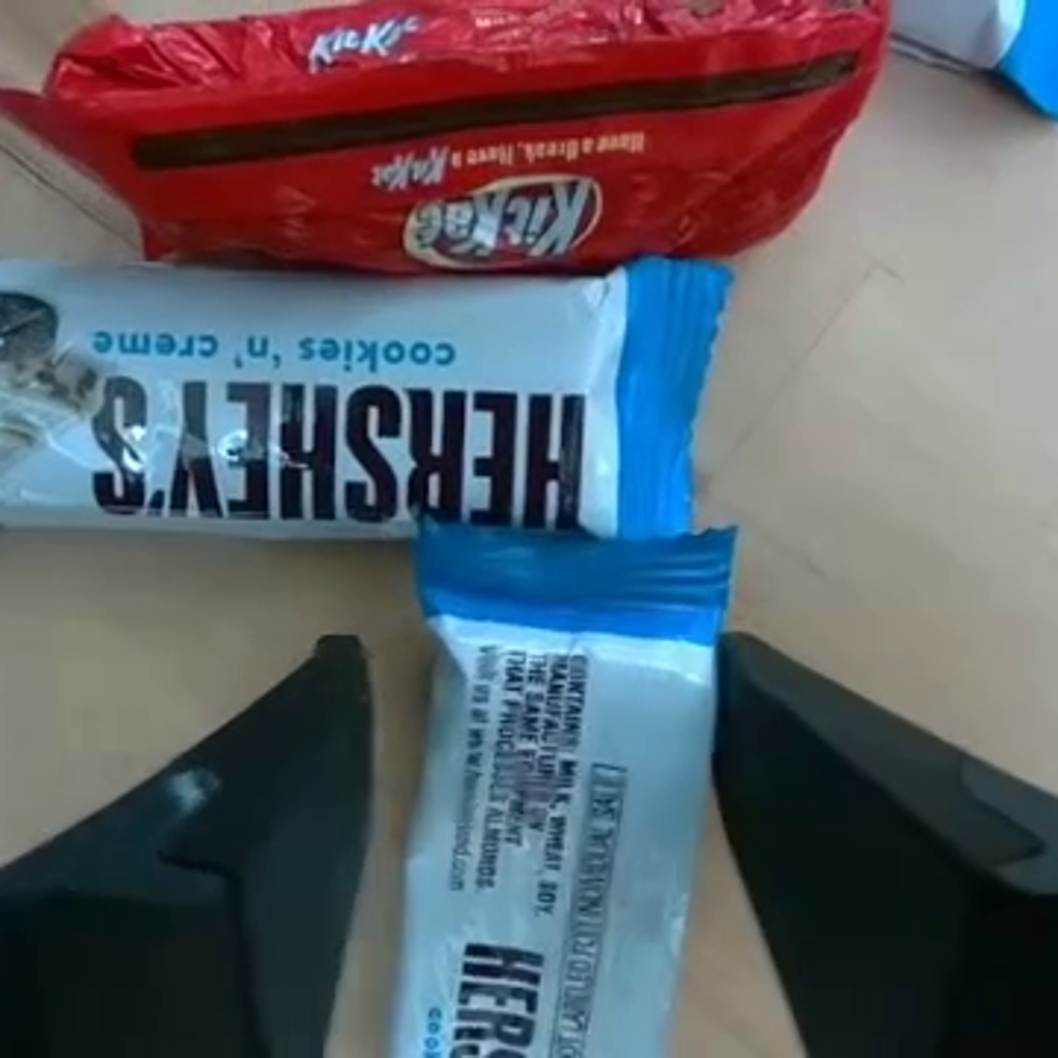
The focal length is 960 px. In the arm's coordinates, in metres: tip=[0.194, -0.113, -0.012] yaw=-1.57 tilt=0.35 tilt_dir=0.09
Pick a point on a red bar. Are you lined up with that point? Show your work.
Red bar: at (451, 133)
Spot straight below the gripper: (564, 683)
Error right in the image ~ -0.012 m
Error up in the image ~ 0.052 m
Image right, in the arm's axes = (cos(yaw), sin(yaw)) = (cos(-1.57), sin(-1.57)) = (0.001, -1.000)
Image up, in the arm's axes = (-sin(yaw), cos(yaw)) = (1.000, 0.001)
Move = error right * image right + error up * image up = -0.012 * (0.001, -1.000) + 0.052 * (1.000, 0.001) = (0.052, 0.012) m
Goal = tip + move = (0.194, -0.113) + (0.052, 0.012) = (0.246, -0.101) m
Distance to move = sqrt(0.052**2 + 0.012**2) = 0.053 m
Lined up (within 0.02 m)? 0.053 >= 0.02, so no
